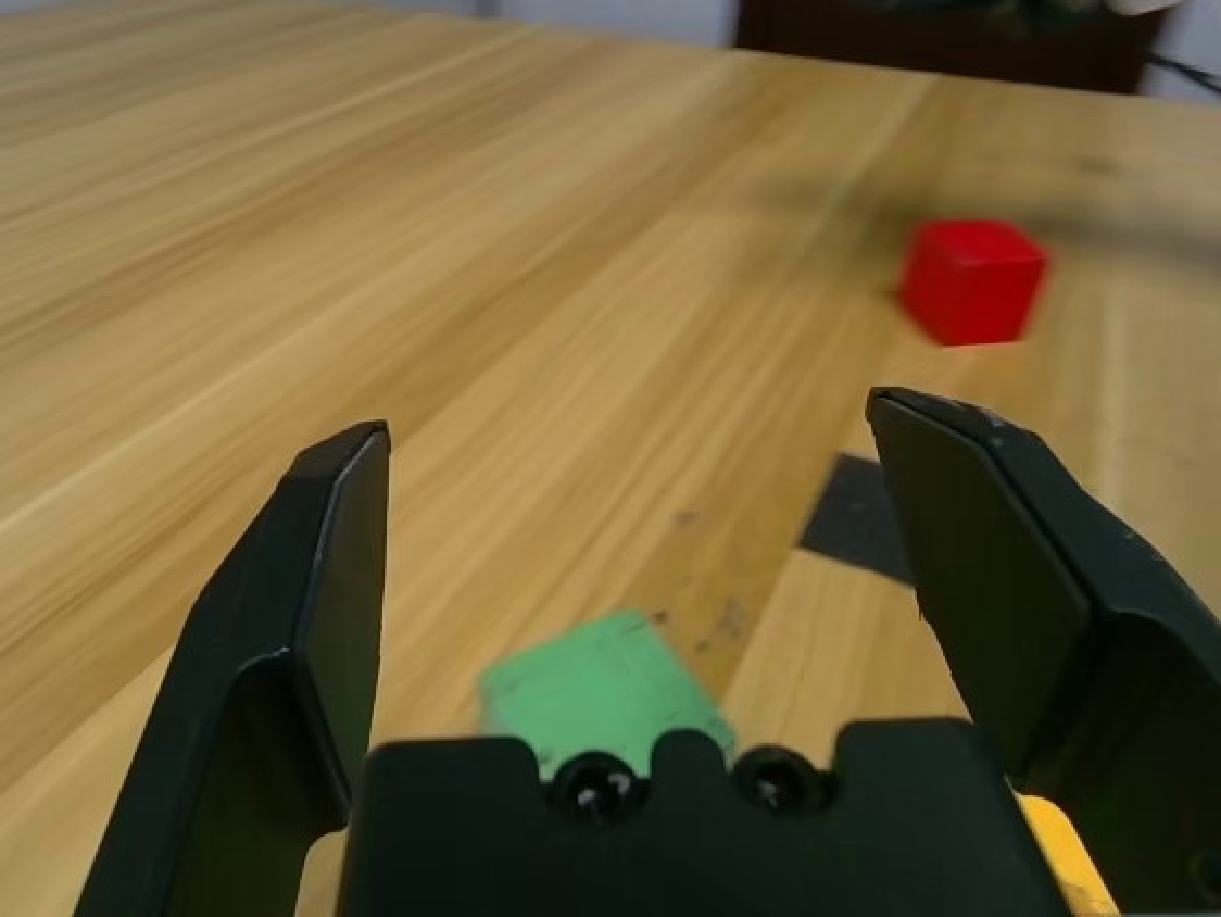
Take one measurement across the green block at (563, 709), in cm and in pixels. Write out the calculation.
Actual size ≈ 5.5 cm
Endpoints: (484, 729), (695, 678)
Size in pixels = √((695 − 484)² + (729 − 678)²) = 217 px
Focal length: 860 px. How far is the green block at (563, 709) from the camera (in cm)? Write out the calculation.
Distance = focal length × actual size ÷ size in pixels = 860 × 5.5 ÷ 217 = 21.8 cm
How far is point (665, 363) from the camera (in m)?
0.342
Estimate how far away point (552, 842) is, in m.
0.054
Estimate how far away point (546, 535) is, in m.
0.259
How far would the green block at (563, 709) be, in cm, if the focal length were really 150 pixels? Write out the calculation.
Distance = focal length × actual size ÷ size in pixels = 150 × 5.5 ÷ 217 = 3.8 cm
